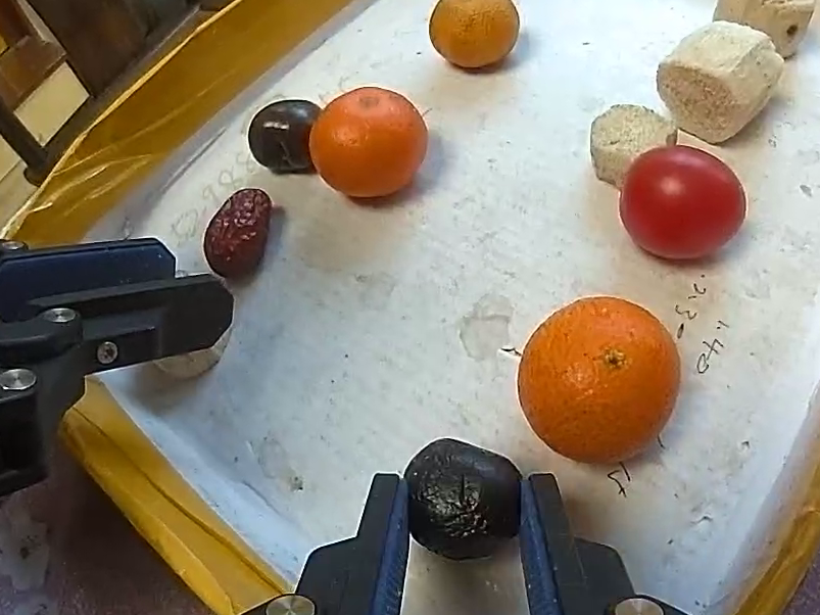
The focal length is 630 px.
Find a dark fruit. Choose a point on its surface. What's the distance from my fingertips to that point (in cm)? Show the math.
Where the fingertips would meet: pixel (462, 503), depth: about 12.9 cm
Dark fruit: pixel (464, 489), depth: about 11.7 cm
Forward = object depth - fingertip depth = 11.7 - 12.9 = -1.2 cm
Right of the fingertips: about 0.0 cm
Down from the fingertips: about -0.6 cm
Total distance = sqrt(forward^2 + right^2 + down^2) = sqrt((-1.2)^2 + 0.0^2 + (-0.6)^2) = 1.3 cm
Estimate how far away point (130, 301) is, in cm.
12.7
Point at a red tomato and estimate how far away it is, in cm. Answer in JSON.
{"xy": [679, 194], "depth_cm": 14.5}
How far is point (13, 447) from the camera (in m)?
0.078
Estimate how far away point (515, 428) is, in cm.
14.8
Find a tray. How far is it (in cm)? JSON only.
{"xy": [385, 324], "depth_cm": 16.9}
